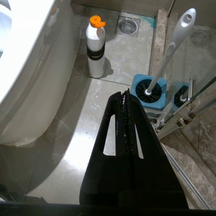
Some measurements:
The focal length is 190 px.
Input: Does the floor drain seen at (128, 26) surpass 6 centimeters in width? Return a boolean.
Output: true
Input: What's the 3D distance the orange cap seen at (95, 21) to the floor drain seen at (128, 26) (centimetres)?
Output: Around 38.1 centimeters.
